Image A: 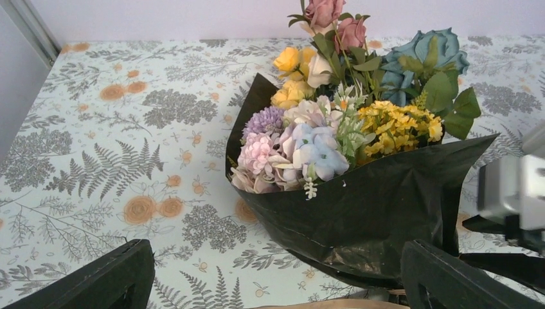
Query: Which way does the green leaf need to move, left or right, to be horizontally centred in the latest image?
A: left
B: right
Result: A
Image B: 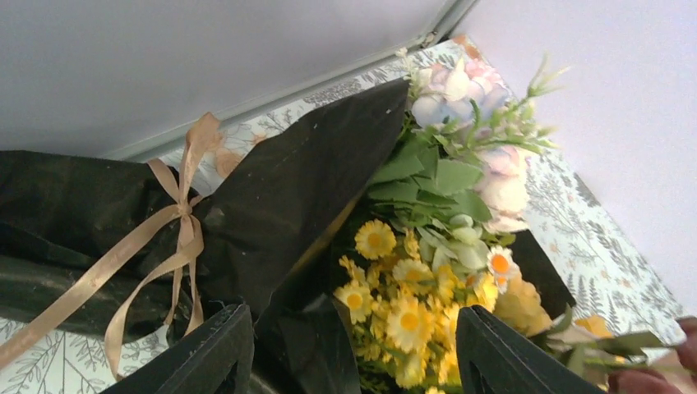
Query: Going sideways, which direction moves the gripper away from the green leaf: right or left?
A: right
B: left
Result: B
